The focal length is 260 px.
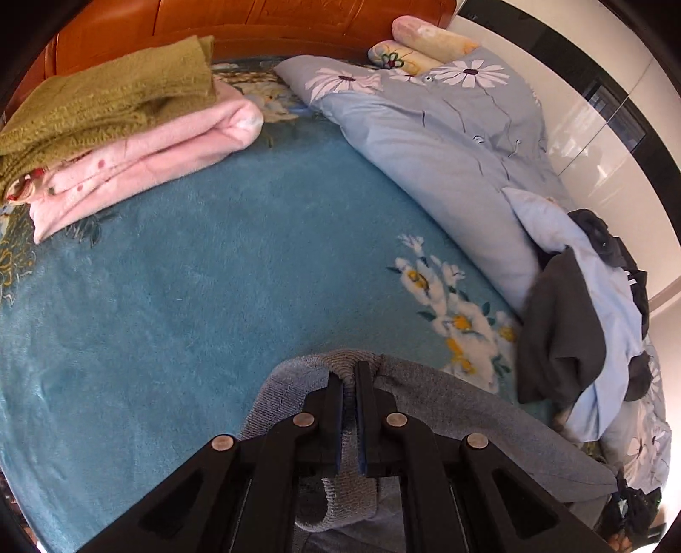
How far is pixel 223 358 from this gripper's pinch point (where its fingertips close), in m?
0.09

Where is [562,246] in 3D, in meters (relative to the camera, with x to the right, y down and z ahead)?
(0.262, -0.064, 0.229)

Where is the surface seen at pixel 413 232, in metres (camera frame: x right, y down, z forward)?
(0.078, -0.076, 0.285)

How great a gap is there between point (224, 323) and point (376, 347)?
0.377 feet

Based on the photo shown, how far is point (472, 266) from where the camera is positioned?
0.961ft

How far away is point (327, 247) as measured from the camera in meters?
0.23

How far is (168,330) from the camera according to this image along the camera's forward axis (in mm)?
150

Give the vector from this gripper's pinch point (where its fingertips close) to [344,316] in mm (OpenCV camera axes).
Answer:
(0, -21, 74)

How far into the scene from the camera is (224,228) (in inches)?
8.01

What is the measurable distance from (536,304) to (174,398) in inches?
12.99

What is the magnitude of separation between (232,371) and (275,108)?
407mm

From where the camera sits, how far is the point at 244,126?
8.86 inches

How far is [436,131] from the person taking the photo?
0.31m

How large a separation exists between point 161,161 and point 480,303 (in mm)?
373

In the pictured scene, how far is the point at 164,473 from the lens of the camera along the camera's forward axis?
0.11m

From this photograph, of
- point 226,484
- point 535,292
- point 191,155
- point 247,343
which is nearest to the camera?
point 226,484

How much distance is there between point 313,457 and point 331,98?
42.3 centimetres

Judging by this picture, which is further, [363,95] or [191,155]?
[363,95]

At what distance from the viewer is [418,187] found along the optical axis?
288mm

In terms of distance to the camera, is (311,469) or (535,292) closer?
(311,469)

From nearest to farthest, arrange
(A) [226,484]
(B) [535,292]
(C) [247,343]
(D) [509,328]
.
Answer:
(A) [226,484] < (C) [247,343] < (B) [535,292] < (D) [509,328]

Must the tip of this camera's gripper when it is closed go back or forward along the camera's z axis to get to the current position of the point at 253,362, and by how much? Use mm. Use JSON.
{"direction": "forward", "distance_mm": 33}

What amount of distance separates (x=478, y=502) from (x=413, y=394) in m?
0.10

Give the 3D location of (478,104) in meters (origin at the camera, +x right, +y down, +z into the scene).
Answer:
(0.337, -0.492, 0.460)

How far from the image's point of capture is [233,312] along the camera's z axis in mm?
174

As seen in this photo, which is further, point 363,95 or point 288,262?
point 363,95

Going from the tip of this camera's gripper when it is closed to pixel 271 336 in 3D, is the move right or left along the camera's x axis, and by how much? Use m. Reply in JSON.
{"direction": "left", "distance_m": 0.051}
